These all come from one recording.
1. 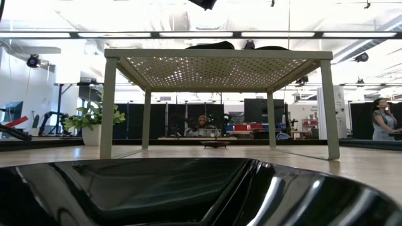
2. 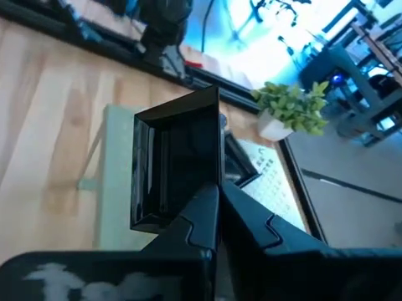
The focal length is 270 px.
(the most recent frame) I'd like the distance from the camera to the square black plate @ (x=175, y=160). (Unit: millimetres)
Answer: 140 mm
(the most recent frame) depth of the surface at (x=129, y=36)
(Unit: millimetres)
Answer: 599 mm
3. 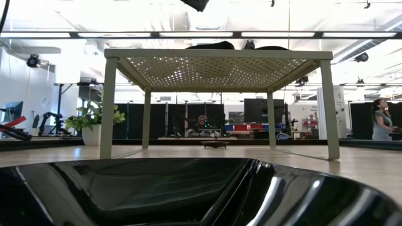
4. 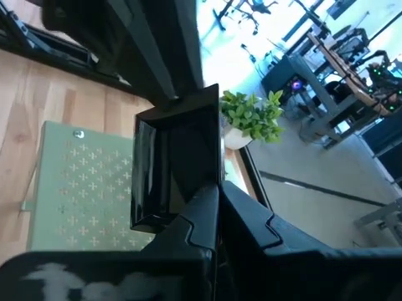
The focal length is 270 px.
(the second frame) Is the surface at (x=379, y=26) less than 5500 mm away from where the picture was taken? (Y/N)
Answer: Y
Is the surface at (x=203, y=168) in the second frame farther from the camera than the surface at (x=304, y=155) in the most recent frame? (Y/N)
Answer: N
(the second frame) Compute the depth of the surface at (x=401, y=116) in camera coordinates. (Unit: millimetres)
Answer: 3260 mm
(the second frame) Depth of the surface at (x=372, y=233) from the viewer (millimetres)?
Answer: 2361 mm
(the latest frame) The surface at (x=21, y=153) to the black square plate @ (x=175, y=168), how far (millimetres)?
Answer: 324 mm
